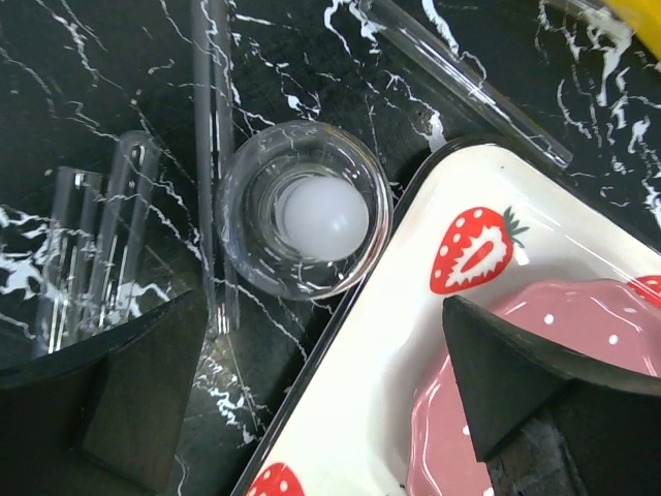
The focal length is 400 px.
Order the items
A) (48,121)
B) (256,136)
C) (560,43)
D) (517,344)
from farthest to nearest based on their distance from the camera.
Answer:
(560,43)
(48,121)
(256,136)
(517,344)

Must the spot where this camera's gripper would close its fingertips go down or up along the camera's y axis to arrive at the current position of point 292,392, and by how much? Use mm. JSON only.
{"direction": "down", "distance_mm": 58}

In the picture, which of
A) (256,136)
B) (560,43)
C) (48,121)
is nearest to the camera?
(256,136)

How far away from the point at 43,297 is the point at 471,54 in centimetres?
26.6

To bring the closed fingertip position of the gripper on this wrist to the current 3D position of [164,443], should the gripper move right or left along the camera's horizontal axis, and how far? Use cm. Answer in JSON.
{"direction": "left", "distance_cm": 4.5}

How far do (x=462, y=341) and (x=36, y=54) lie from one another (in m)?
0.228

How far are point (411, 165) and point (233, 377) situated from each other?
0.518 feet

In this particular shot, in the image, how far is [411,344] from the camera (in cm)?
24.2

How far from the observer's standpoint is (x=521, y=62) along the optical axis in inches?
9.18

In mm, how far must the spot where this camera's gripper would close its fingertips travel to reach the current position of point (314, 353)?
81

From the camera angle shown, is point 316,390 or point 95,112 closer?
point 95,112

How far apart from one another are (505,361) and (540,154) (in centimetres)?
18.5

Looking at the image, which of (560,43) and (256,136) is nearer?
(256,136)

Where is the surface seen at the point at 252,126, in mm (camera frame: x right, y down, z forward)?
(-42, -66, 212)

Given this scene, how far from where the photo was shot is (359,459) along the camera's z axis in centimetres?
24.8

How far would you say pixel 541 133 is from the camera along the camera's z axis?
242mm

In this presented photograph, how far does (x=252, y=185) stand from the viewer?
0.165m

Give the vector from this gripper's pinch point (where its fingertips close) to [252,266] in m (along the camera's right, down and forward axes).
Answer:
(-0.032, -0.013, 0.025)

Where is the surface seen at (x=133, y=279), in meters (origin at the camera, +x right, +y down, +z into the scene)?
(-0.105, 0.015, 0.212)

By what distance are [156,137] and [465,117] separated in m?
0.170

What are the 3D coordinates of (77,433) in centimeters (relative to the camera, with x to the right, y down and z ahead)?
(-4.6, 3.3, 7.2)

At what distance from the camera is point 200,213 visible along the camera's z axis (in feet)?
0.699

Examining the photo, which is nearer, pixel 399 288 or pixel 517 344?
pixel 517 344

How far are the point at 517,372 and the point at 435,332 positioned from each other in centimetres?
15.3

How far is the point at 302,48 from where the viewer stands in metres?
0.210

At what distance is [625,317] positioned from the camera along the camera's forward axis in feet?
0.822

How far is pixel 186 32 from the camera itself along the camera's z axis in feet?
0.654
